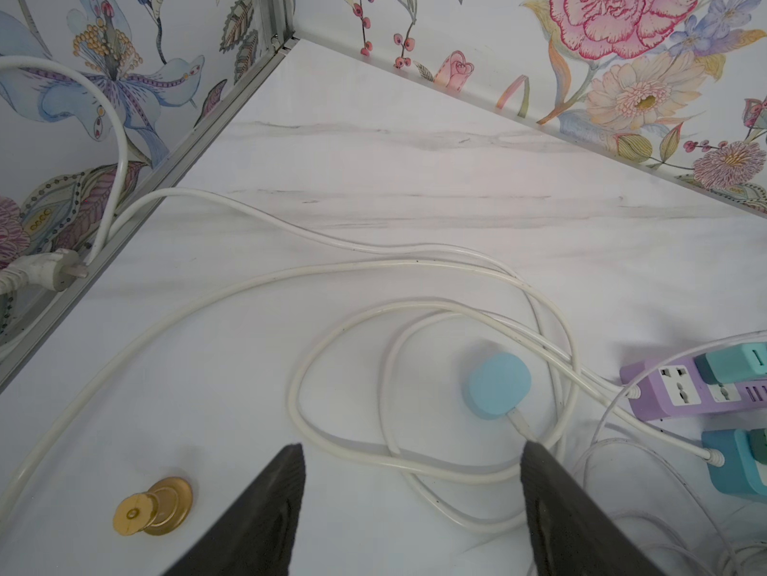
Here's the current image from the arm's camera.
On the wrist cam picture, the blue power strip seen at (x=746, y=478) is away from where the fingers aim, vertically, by one hundred seventy-four millimetres down.
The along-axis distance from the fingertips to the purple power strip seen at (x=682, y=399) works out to one hundred fifty-six millimetres.
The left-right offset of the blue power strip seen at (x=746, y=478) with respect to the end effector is two hundred eighty millimetres right.
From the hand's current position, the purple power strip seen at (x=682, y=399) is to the right.
